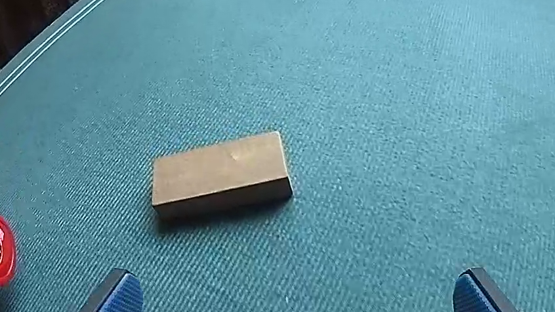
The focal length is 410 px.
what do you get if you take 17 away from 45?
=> taking 17 away from 45 gives you 28.
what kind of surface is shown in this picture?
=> a teal, fabric-like surface
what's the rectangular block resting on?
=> the block is resting on a textured cloth-like surface.
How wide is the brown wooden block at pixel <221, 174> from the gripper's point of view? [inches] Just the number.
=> 1.2
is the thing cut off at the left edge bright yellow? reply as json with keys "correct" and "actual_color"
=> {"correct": false, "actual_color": "red"}
